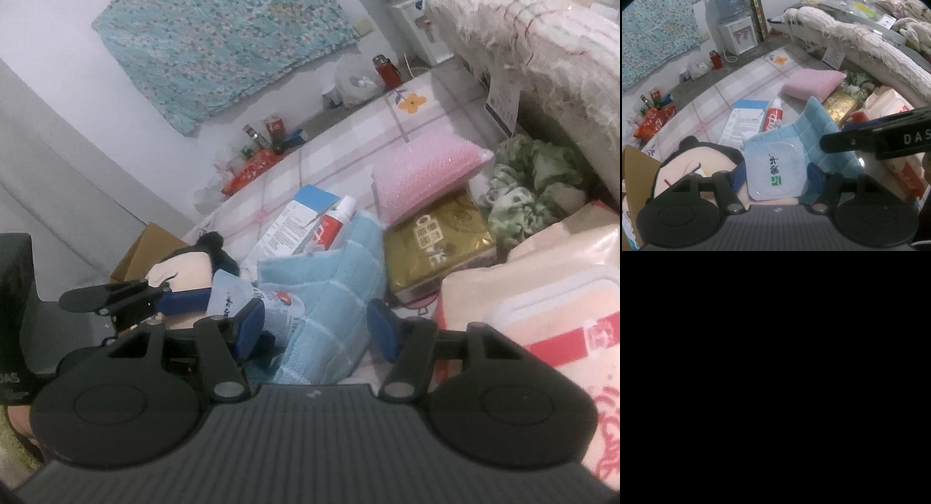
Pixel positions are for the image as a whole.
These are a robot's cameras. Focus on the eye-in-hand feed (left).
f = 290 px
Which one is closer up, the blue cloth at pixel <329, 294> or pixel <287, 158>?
The blue cloth at pixel <329, 294>

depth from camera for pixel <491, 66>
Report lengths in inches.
6.3 in

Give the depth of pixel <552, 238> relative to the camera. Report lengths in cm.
10.8 cm

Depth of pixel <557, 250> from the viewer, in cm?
9.4 cm

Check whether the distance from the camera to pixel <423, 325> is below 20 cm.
Yes

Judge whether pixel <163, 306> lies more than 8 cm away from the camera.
Yes

